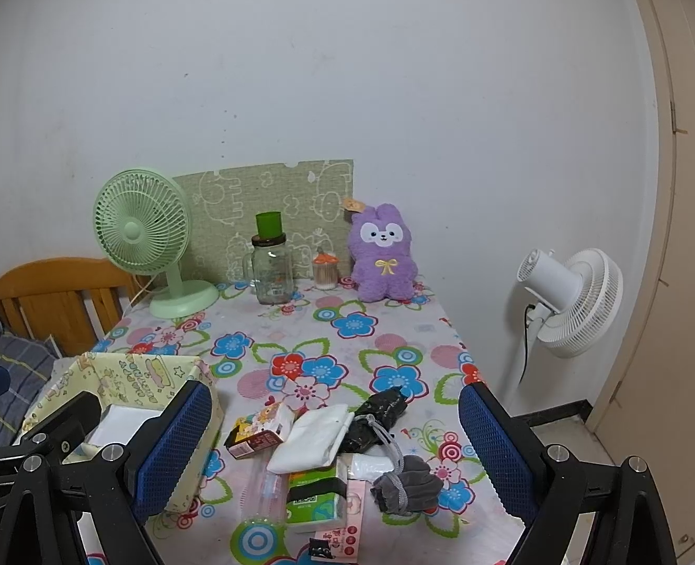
When the spot at pixel [576, 407] and the spot at pixel [422, 385] are compared by camera distance, the farther is the spot at pixel [576, 407].
Of the spot at pixel [238, 462] and the spot at pixel [289, 507], the one sitting further away is the spot at pixel [238, 462].
The estimated distance from the spot at pixel [576, 407] to the spot at pixel [252, 548] is 146.7 cm.
Of the spot at pixel [156, 200] and the spot at pixel [252, 548], the one sitting further away is the spot at pixel [156, 200].
Measured in 3D, the distance from the spot at pixel [217, 490] to the spot at pixel [238, 462] is 4.4 cm.
The distance between the lens and the spot at pixel [217, 490] is 26.3 cm.
Going straight from the spot at pixel [289, 507] to the spot at pixel [156, 200] covers 52.0 cm.
